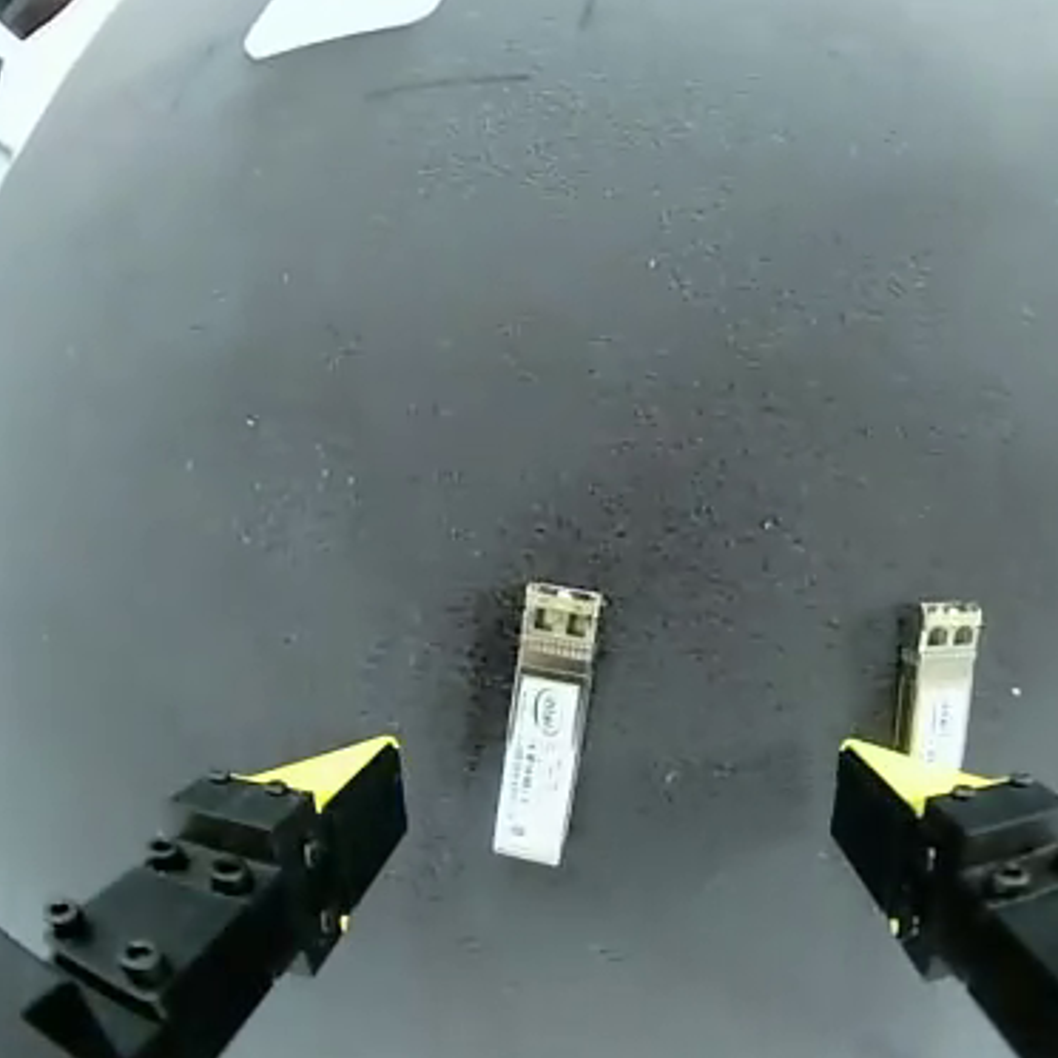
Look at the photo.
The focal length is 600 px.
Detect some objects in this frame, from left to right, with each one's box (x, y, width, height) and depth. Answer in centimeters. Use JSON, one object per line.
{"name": "silver SFP transceiver module", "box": [492, 583, 111, 284], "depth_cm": 10.9}
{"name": "silver SFP transceiver module", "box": [893, 603, 91, 168], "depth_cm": 10.7}

